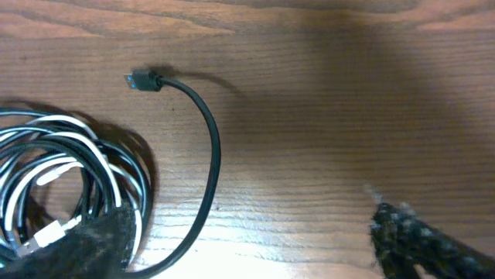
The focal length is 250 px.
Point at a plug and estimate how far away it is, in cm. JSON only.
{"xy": [143, 80], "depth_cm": 18.1}
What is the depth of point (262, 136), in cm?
18.3
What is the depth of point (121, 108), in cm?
18.7
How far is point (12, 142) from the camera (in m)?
0.177
